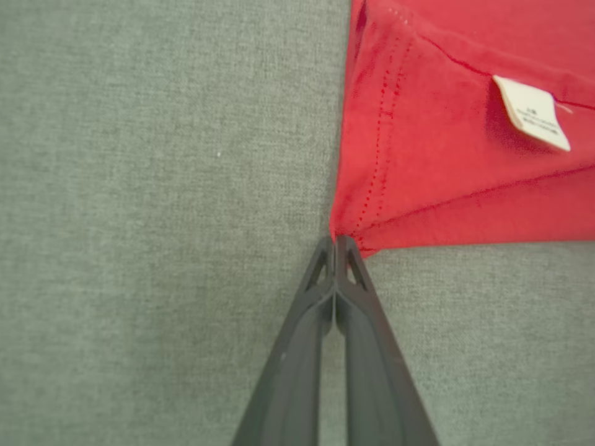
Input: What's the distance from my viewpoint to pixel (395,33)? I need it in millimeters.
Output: 107
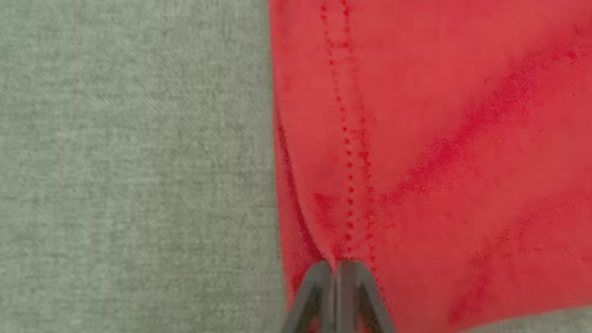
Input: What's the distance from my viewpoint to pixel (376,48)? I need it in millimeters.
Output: 125
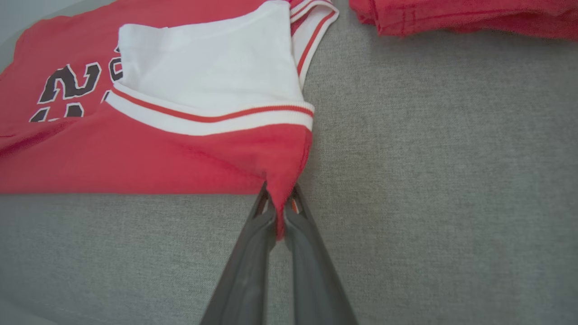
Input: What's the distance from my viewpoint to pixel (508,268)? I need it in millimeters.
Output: 96
